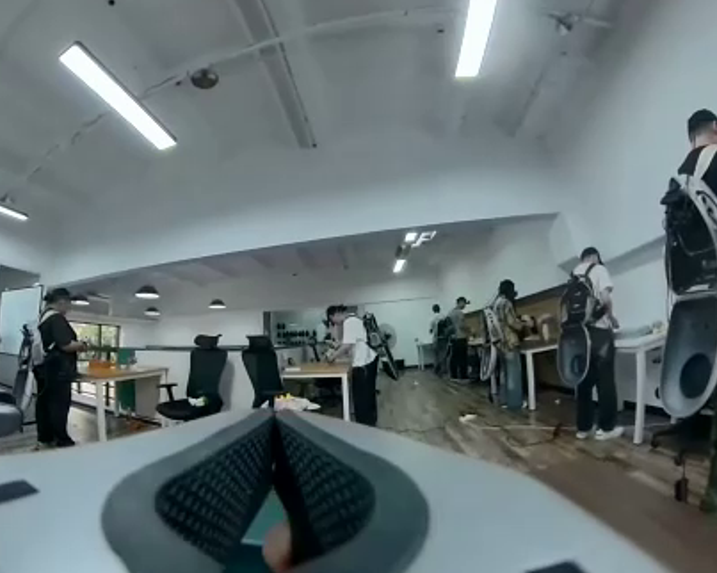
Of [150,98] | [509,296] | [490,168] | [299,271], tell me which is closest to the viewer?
[150,98]

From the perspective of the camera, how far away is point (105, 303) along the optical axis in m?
4.799

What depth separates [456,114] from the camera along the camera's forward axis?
106.70 inches

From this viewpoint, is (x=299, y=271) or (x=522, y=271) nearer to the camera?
(x=522, y=271)

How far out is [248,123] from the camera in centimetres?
267.1

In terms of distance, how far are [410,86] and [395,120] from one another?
50.9 centimetres

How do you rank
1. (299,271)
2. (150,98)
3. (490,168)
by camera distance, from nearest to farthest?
(150,98) < (490,168) < (299,271)

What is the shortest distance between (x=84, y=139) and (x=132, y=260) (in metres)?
1.844

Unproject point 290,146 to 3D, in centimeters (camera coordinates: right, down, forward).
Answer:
(-78.3, -178.2, 309.6)

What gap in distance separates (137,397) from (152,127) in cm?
313.3

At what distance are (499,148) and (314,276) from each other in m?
3.926

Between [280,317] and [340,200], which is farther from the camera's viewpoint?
[280,317]

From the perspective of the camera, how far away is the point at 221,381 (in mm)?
2526

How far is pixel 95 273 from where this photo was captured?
2.919 m

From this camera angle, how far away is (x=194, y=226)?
2985 mm

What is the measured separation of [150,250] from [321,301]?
11.063 feet

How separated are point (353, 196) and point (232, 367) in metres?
2.316

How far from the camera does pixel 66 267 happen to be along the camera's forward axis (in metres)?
2.957

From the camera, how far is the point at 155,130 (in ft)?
5.231

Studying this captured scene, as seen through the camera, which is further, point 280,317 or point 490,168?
point 280,317

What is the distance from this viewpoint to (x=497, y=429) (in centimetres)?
267.5

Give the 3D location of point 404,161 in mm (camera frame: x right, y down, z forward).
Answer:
(581, -1432, 3026)

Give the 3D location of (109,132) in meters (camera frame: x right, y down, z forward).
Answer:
(-2.919, -1.961, 2.082)
